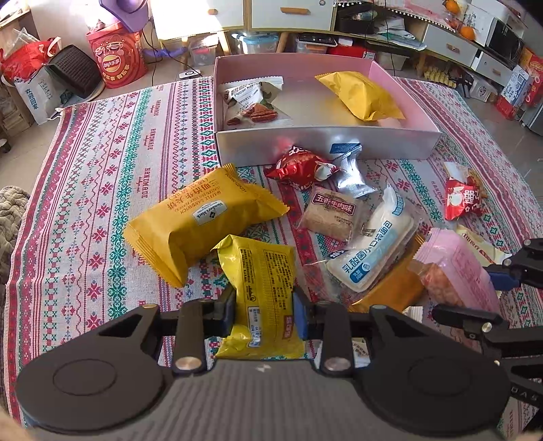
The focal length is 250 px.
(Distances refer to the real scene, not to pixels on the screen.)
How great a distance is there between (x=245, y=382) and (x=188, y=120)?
0.994 ft

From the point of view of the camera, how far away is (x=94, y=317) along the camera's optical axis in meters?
0.166

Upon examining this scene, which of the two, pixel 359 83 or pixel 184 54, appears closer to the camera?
pixel 359 83

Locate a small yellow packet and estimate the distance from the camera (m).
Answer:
(261, 299), 0.133 m

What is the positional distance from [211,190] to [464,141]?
0.394 metres

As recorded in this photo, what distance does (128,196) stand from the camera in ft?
0.729

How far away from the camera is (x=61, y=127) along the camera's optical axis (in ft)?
0.933

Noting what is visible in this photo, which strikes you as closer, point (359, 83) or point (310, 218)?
point (310, 218)

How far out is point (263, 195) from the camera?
8.05 inches

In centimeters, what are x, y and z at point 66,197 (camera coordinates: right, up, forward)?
(-22.4, 4.0, 22.0)

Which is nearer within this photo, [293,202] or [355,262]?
[355,262]

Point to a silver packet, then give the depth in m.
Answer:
(349, 171), 0.216 m

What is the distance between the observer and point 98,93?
0.914m

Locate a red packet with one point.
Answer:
[299, 167]

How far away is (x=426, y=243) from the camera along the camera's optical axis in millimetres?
142

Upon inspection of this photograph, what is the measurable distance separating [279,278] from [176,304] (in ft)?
0.282

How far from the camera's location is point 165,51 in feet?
2.910

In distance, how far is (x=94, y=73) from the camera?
2.946 ft

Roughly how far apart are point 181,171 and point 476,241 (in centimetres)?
31.1

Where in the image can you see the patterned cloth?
[101, 189]

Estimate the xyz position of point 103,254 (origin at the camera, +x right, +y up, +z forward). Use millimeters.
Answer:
(-145, -20, 194)

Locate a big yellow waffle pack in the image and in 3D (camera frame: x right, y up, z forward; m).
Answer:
(200, 223), at (-0.042, 0.006, 0.165)

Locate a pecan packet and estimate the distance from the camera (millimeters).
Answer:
[253, 103], 236 millimeters
